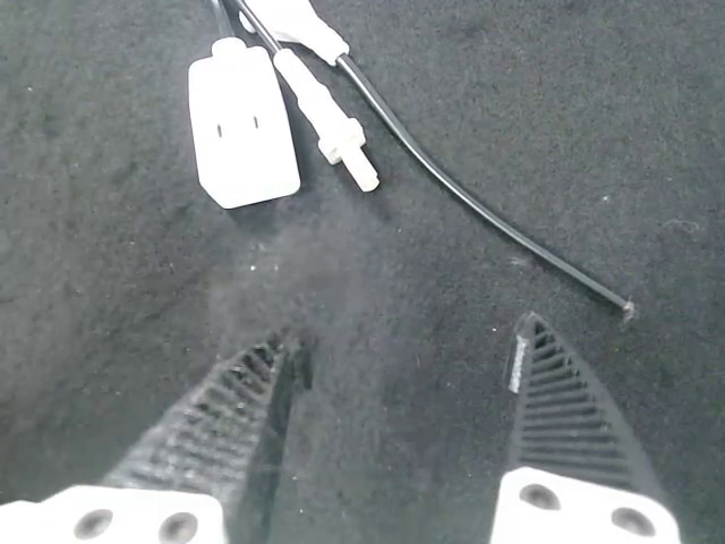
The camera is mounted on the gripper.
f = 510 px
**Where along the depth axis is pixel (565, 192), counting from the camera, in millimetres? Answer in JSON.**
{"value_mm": 172}

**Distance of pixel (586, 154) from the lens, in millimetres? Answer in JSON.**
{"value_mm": 174}

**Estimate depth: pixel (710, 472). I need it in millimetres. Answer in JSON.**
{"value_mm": 153}

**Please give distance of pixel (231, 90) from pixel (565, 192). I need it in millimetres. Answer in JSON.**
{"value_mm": 115}

